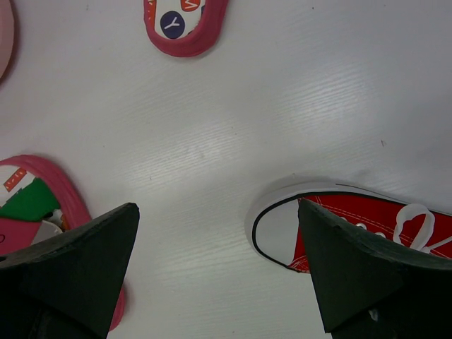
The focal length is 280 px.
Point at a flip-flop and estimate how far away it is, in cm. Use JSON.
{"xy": [184, 27], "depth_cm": 26.6}
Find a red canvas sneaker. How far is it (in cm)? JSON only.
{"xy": [421, 229], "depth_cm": 21.3}
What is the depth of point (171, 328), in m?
0.351
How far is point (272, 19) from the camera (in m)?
0.282
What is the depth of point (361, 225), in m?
0.238
